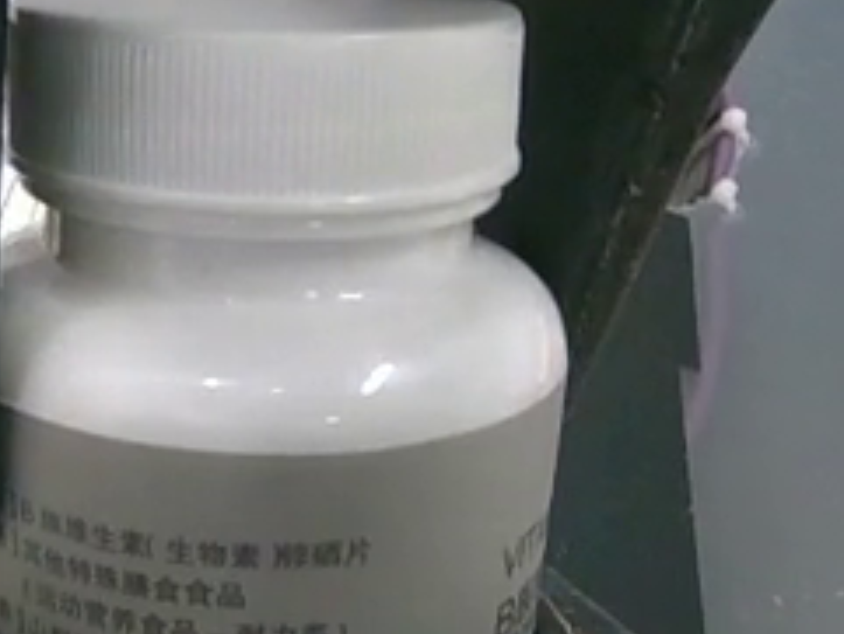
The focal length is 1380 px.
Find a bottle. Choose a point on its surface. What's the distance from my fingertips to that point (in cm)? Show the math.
Where the fingertips would meet: at (247, 578), depth ~ 14.9 cm
Bottle: at (253, 600), depth ~ 9.5 cm
Forward = object depth - fingertip depth = 9.5 - 14.9 = -5.4 cm
Right of the fingertips ~ 0.1 cm
Down from the fingertips ~ -0.5 cm
Total distance = sqrt(forward**2 + right**2 + down**2) = sqrt((-5.4)**2 + 0.1**2 + (-0.5)**2) = 5.4 cm
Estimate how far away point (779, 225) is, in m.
0.480
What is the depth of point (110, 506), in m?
0.094
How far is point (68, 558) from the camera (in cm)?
9.8
